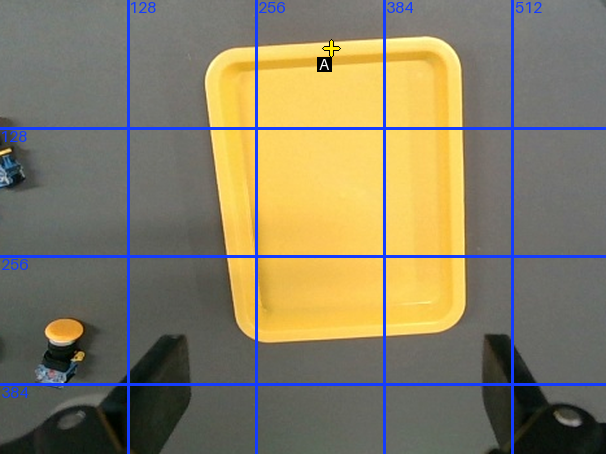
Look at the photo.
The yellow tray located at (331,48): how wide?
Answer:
265 mm
